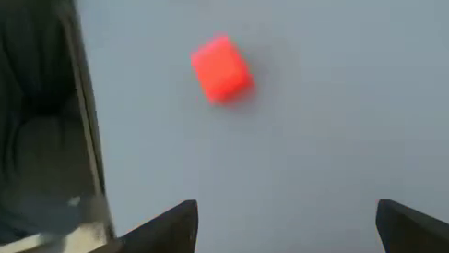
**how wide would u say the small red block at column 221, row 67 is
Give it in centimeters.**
Probably around 3.4 centimeters.

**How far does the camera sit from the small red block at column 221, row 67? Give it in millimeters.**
Its depth is about 202 millimeters.

